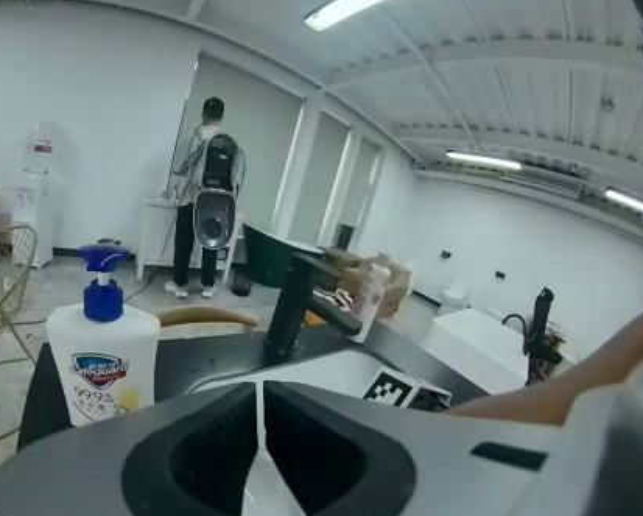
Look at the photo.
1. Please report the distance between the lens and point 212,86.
2.10 m
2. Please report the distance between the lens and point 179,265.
1.79 m
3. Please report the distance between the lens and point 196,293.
1.94 m
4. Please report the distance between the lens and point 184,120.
2.02 m
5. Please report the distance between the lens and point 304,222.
3.65 m
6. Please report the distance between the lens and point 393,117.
3.55 m
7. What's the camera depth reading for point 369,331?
0.64 m
